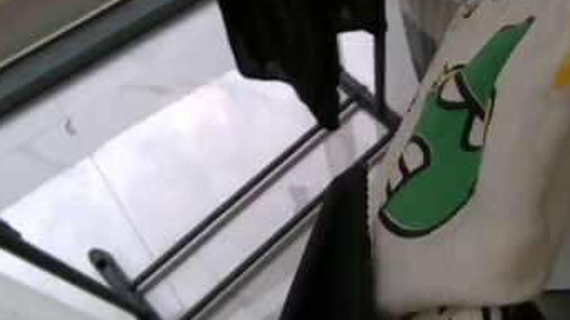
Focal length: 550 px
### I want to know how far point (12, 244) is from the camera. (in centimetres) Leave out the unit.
76.3

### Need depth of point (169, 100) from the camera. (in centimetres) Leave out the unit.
146.6

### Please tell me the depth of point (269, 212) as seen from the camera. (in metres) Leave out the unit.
1.271

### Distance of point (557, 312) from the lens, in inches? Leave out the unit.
33.6

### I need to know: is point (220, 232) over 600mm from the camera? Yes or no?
yes

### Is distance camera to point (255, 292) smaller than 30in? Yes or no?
no

